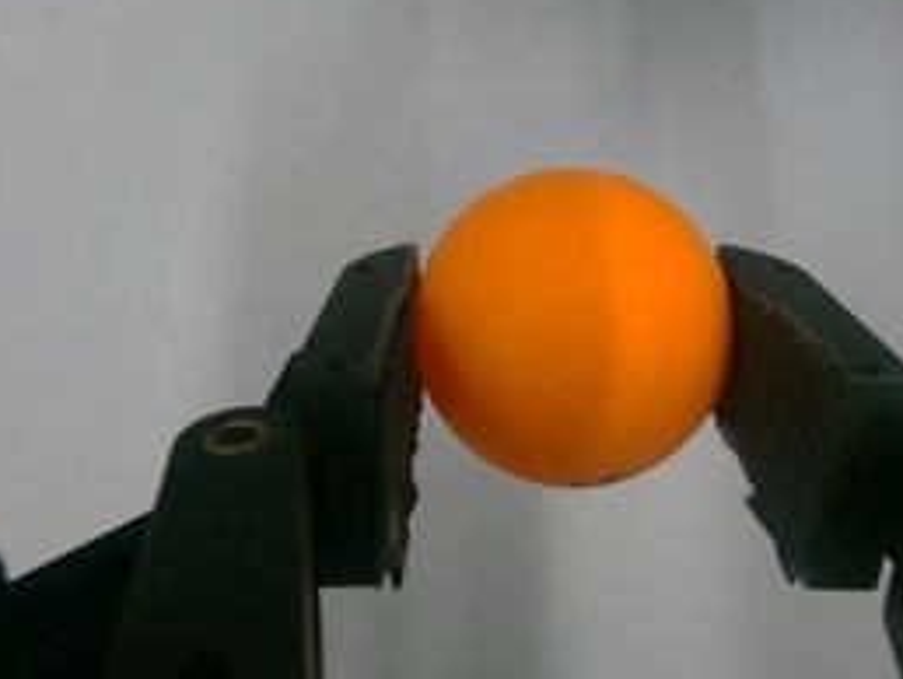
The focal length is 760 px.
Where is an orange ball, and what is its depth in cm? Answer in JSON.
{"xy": [575, 313], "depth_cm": 7.4}
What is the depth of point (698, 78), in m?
0.241
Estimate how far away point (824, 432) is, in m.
0.067
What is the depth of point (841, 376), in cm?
6.5
